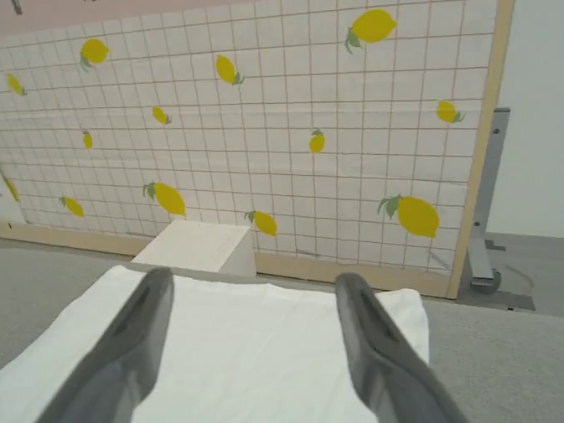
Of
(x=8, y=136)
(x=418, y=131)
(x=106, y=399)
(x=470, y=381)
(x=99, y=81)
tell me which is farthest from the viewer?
(x=8, y=136)

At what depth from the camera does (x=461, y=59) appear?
2.379 feet

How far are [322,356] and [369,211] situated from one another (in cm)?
58.7

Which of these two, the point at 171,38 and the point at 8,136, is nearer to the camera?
the point at 171,38

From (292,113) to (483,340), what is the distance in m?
0.596

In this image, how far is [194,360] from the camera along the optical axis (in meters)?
0.338

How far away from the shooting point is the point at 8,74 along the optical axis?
100.6cm

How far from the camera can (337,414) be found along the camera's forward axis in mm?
286

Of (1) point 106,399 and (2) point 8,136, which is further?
(2) point 8,136

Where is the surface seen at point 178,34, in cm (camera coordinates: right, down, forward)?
(-20.7, -35.4, 84.0)

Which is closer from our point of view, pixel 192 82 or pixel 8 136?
pixel 192 82

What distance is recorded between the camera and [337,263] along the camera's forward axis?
97.6cm

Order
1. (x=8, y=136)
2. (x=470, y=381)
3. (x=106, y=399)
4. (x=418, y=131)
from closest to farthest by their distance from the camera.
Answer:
(x=106, y=399), (x=470, y=381), (x=418, y=131), (x=8, y=136)

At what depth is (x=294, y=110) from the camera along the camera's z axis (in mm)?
844

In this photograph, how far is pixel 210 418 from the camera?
28.6cm

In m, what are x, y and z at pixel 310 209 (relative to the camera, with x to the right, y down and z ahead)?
(0.063, -0.002, 0.934)

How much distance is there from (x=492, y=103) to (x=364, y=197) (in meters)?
0.275

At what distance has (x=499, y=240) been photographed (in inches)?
40.24

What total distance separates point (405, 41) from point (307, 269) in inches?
20.77

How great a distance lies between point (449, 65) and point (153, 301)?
0.754 meters

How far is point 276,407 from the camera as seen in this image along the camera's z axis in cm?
29.2

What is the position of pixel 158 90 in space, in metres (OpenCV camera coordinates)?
(-0.270, -0.267, 0.909)

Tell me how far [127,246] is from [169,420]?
965 millimetres
